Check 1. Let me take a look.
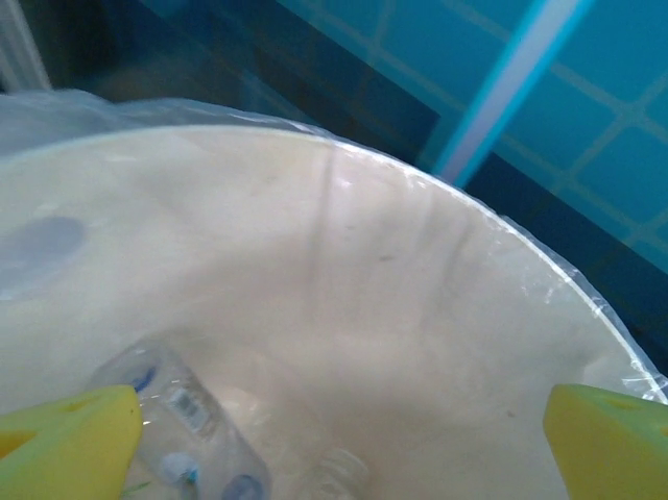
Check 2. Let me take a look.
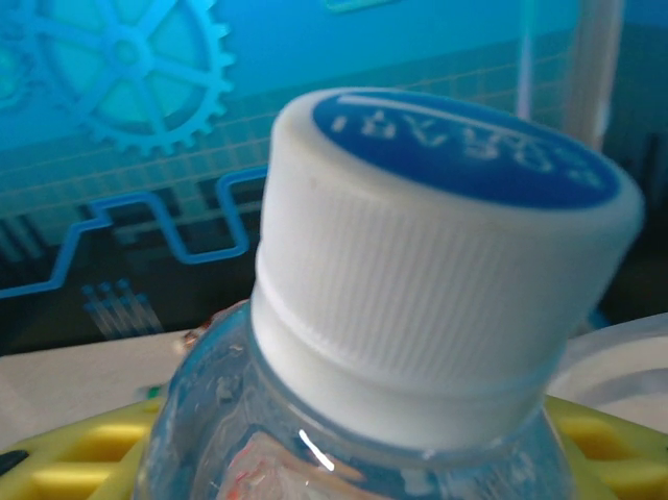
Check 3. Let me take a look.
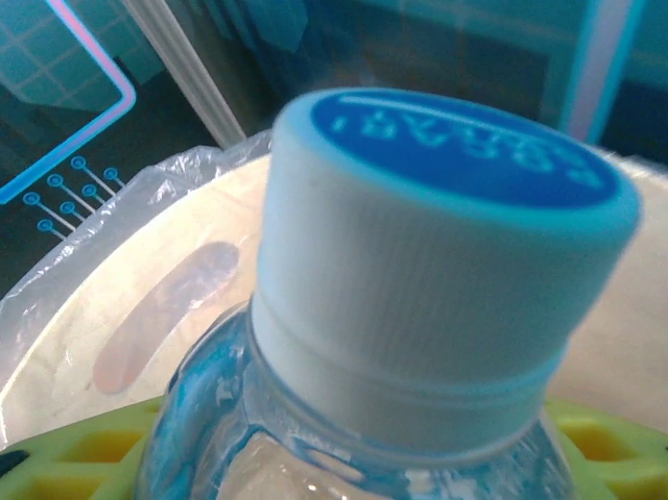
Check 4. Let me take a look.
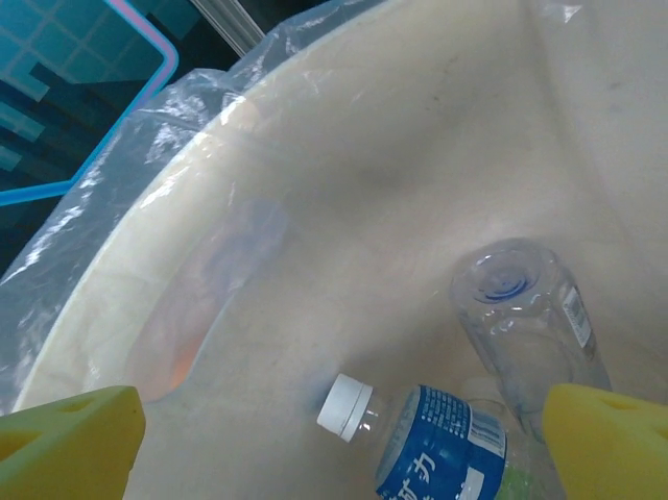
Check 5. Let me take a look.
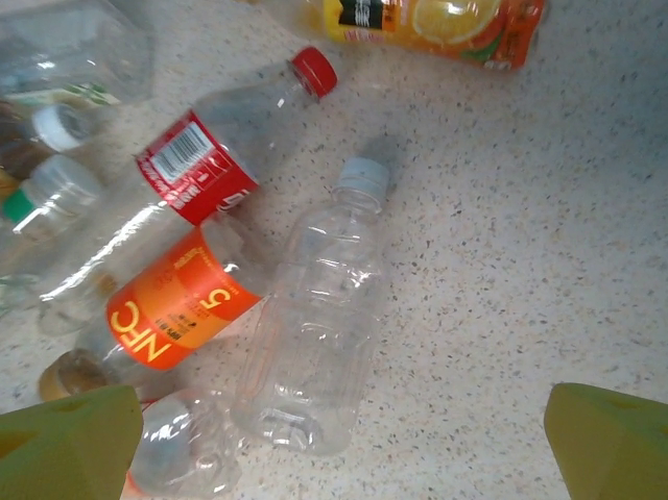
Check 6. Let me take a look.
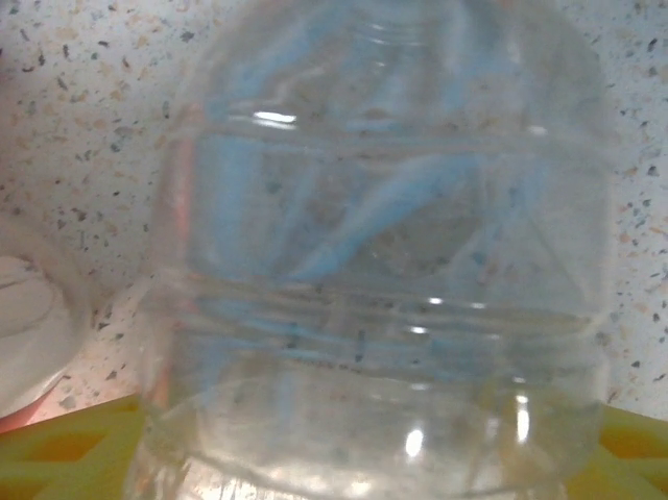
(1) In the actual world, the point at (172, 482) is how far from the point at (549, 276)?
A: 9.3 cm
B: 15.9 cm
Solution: A
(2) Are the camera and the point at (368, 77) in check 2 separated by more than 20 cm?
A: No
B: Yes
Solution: B
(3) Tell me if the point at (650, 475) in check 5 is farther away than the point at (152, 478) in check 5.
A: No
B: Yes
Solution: A
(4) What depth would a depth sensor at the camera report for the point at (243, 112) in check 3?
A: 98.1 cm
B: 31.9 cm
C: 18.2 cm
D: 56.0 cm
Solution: D
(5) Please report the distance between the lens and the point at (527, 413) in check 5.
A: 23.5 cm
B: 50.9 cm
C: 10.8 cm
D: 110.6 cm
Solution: A
